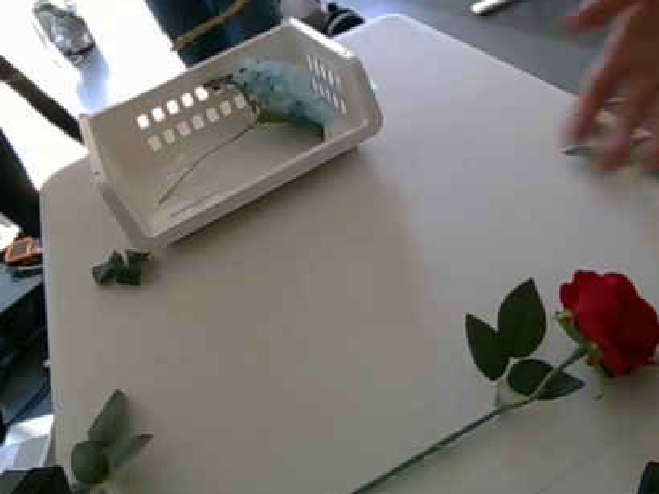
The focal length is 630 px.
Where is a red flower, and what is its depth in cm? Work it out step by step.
Position in the image: (614, 319)
Opposite edges: (585, 341), (639, 296)
Span in the image = sqrt((639 - 585)^2 + (341 - 296)^2) = 70 px
Actual span ≈ 5.6 cm
Distance from the camera = focal length * actual span / span in the image = 630 * 5.6 / 70 = 50.4 cm
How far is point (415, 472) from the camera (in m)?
0.494
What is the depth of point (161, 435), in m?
0.588
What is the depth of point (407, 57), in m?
1.062
